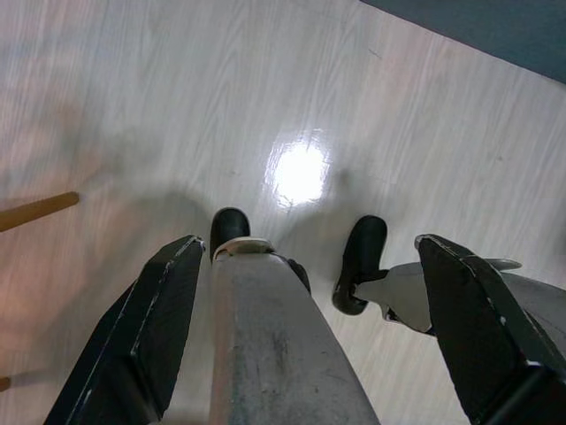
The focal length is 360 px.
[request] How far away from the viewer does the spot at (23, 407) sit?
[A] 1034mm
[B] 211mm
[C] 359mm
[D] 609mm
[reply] [D] 609mm
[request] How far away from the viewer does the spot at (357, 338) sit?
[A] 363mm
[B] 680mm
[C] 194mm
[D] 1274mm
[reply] [B] 680mm
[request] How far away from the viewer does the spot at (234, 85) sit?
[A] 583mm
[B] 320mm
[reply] [A] 583mm
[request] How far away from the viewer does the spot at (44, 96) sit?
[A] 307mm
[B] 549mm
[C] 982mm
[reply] [B] 549mm
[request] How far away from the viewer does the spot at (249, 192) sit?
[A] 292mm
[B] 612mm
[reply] [B] 612mm
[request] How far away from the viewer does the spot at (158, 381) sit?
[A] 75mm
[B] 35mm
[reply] [A] 75mm
